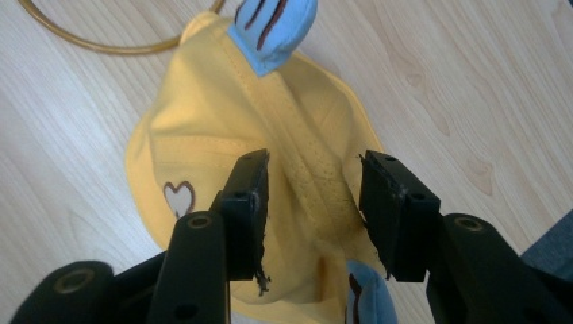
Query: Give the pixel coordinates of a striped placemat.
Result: I don't see the striped placemat anywhere in the frame.
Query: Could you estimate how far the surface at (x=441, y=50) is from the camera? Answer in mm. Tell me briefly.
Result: Depth: 267 millimetres.
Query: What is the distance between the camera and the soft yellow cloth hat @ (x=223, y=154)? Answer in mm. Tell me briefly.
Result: About 117 millimetres from the camera.
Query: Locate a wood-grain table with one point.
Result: (x=475, y=88)
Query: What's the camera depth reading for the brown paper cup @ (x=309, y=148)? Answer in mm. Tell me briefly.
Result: This image doesn't seem to have a brown paper cup in it.
